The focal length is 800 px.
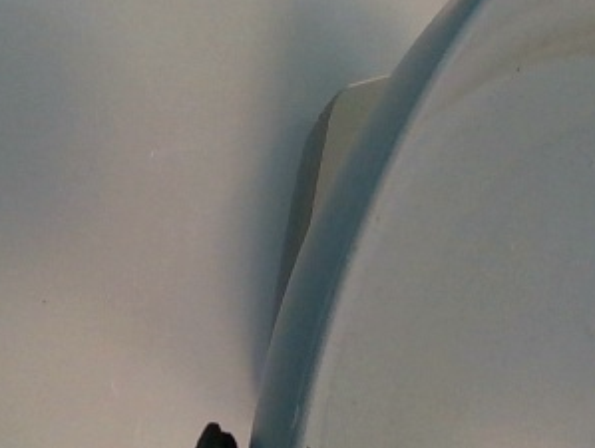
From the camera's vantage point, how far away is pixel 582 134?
152 millimetres

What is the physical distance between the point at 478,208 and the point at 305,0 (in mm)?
451

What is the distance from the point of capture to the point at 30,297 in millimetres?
389

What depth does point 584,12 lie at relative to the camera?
144mm

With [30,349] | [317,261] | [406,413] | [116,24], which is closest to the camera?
[317,261]

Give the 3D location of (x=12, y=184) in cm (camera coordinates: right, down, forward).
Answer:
(-14.4, -2.1, 39.0)

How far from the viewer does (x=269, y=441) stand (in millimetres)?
88

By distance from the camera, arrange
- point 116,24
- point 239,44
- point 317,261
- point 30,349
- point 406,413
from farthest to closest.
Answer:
1. point 239,44
2. point 116,24
3. point 30,349
4. point 406,413
5. point 317,261

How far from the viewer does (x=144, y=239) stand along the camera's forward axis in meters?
0.444

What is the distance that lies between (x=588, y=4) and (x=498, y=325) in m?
0.056

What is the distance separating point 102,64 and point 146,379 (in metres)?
0.177

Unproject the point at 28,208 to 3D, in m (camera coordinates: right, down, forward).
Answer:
(-0.137, -0.009, 0.395)

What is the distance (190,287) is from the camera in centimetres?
46.3

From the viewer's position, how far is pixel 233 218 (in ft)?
1.618

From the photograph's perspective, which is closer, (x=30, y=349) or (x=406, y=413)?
(x=406, y=413)

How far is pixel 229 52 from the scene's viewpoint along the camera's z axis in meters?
0.506

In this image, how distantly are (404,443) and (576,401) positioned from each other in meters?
0.045

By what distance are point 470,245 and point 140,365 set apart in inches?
12.91

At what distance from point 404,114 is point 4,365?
332mm

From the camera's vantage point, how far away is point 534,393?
0.147 meters

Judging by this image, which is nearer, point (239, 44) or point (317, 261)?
point (317, 261)

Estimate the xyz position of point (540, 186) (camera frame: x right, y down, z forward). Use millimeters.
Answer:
(41, -6, 146)

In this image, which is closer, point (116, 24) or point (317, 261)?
point (317, 261)
